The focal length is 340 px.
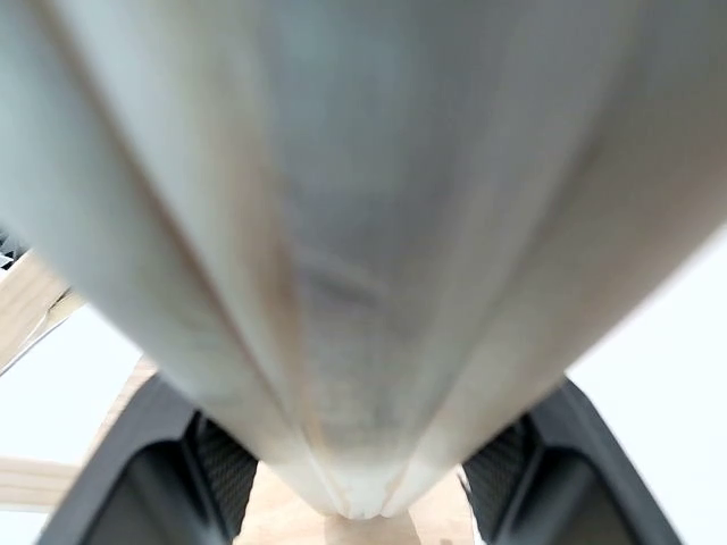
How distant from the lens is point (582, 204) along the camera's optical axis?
0.034 m

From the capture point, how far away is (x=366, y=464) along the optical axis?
0.221 feet

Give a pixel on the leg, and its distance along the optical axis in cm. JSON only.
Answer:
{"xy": [341, 226], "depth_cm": 3.9}

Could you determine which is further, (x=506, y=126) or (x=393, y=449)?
(x=393, y=449)

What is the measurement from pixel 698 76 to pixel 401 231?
30mm

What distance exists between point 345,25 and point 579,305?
40mm

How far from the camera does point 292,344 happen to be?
1.96 inches

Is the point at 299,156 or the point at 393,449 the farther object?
the point at 393,449

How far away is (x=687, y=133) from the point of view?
0.102 feet

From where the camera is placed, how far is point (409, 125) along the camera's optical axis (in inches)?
1.31

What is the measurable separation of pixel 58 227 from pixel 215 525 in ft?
0.187

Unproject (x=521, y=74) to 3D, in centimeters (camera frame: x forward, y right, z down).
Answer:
(3.1, 1.5, -1.9)

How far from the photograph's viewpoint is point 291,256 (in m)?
0.042

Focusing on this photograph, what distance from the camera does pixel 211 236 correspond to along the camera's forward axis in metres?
0.040

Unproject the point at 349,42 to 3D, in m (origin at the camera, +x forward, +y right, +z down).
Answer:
(0.030, -0.001, -0.021)

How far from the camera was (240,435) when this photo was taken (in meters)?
0.064

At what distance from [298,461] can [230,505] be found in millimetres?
14
